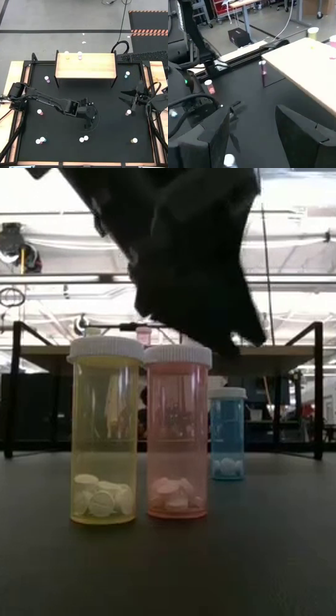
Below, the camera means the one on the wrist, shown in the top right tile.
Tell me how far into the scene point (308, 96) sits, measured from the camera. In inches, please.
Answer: About 21.7 in
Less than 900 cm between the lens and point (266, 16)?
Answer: Yes
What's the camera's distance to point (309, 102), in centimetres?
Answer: About 53.1 cm
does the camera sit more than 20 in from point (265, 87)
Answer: Yes
